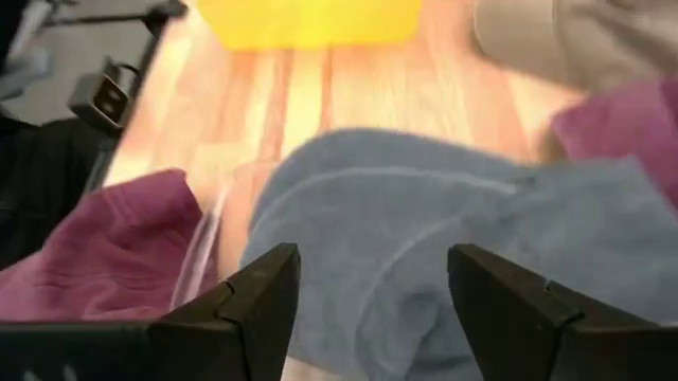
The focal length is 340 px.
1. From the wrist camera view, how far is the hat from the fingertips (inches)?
13.4 in
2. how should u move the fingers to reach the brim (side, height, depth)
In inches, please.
6.5 in right / 3.8 in up / 11.3 in forward
